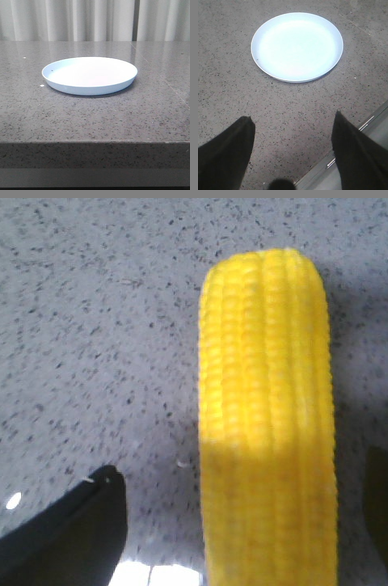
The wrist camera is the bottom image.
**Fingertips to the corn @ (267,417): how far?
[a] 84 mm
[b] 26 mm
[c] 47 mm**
b

